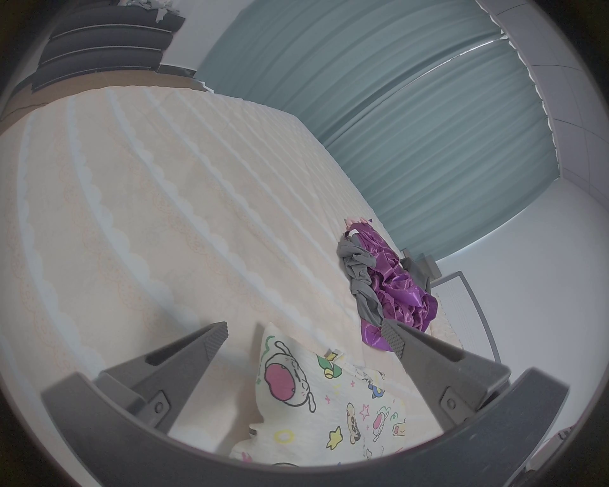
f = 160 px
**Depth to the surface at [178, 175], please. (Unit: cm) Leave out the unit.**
15.9

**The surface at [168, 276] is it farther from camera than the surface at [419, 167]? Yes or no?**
No

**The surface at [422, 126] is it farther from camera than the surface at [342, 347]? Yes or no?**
Yes

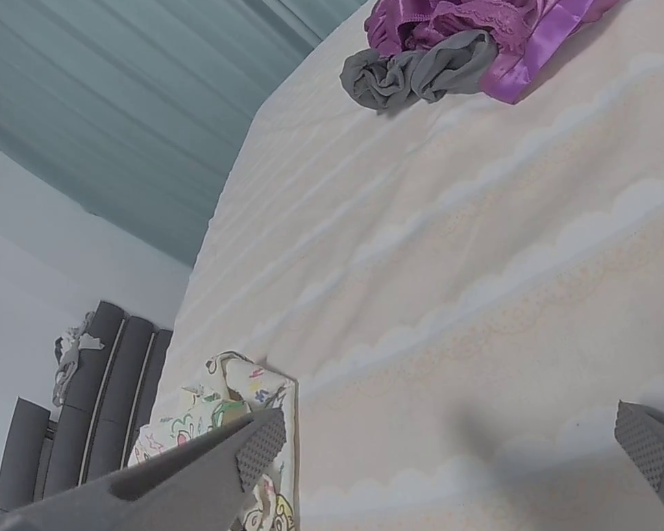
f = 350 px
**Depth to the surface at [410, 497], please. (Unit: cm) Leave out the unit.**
14.2

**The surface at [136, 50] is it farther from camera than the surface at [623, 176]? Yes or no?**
Yes

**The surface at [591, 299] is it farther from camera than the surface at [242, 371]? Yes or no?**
No

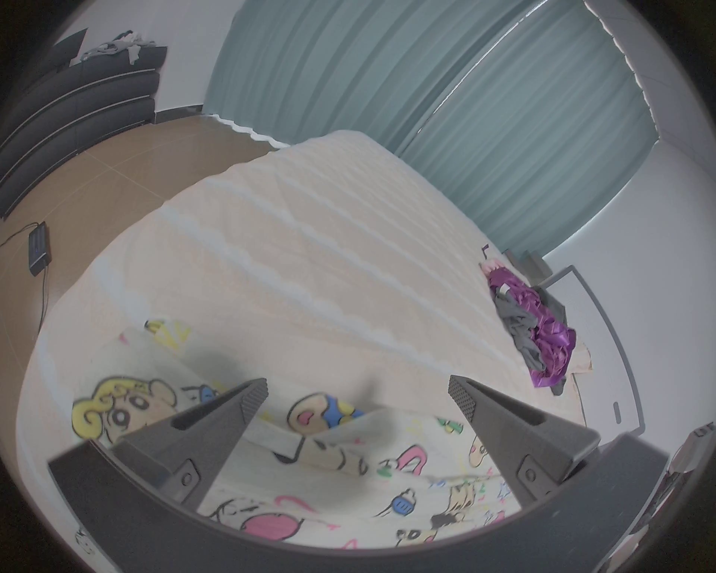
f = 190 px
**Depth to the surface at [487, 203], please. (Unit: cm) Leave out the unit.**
129.7

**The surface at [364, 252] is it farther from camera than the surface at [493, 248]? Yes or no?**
No

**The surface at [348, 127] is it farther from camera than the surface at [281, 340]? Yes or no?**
Yes

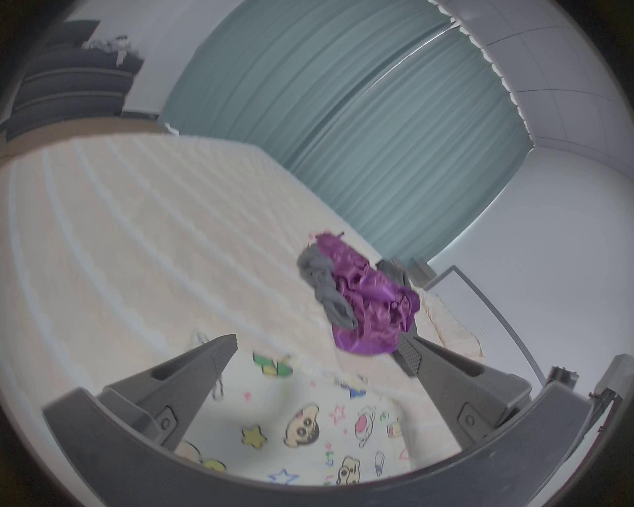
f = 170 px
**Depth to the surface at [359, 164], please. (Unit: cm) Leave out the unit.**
132.8

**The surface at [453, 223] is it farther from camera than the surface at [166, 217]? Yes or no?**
Yes

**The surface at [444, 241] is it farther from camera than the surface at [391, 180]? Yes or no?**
Yes

